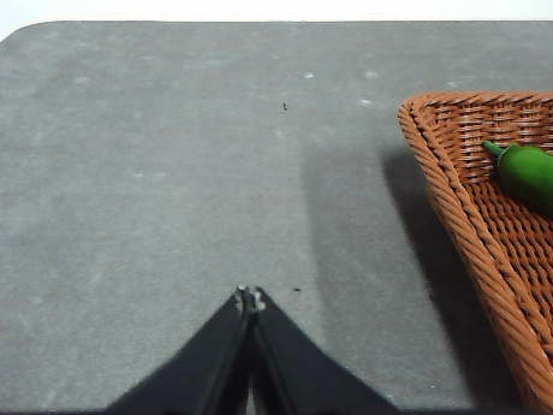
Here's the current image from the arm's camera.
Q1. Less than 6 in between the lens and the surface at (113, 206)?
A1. No

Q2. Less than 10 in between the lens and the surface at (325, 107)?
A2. No

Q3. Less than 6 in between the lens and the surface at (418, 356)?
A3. No

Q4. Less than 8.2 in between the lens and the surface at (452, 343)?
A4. No

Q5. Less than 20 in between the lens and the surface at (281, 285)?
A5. Yes

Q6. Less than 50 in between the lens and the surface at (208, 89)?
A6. Yes

